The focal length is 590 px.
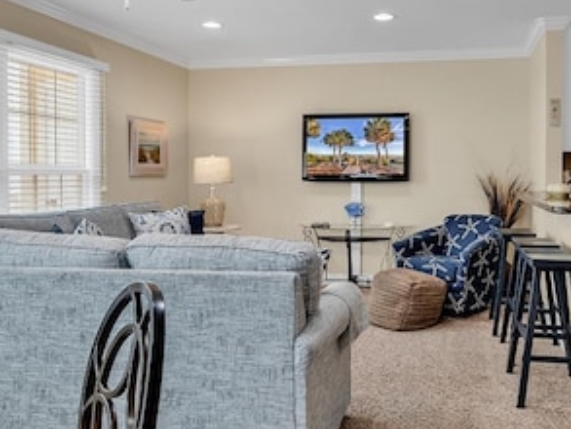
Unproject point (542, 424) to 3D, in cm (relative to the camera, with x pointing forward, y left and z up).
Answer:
(267, -119, -96)

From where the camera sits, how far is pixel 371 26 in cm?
471

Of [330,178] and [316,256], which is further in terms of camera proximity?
[330,178]

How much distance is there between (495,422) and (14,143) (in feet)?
11.6

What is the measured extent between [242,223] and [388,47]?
2362mm

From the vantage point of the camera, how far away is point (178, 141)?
20.5 ft

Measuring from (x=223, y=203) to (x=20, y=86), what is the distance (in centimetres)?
225

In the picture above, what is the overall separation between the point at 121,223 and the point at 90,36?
1.63 meters

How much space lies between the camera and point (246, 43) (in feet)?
18.0

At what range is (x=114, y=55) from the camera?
5162 mm

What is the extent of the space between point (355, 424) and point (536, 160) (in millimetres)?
3246

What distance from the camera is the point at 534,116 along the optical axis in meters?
5.07

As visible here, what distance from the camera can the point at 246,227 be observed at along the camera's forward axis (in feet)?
20.8

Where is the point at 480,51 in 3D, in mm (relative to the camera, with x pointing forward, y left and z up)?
(5439, -1878, 1569)

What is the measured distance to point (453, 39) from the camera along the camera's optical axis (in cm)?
511

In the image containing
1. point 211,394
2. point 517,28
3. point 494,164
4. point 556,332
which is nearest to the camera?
point 211,394

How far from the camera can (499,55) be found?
541 cm

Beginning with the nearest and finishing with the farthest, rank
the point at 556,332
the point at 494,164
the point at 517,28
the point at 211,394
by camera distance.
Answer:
the point at 211,394 → the point at 556,332 → the point at 517,28 → the point at 494,164

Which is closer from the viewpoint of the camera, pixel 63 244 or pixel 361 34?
pixel 63 244

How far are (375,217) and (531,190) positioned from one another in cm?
153

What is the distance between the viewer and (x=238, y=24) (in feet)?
15.7

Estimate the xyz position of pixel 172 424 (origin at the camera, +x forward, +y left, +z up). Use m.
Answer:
(2.10, 0.37, -0.70)

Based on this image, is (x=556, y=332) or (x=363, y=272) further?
(x=363, y=272)
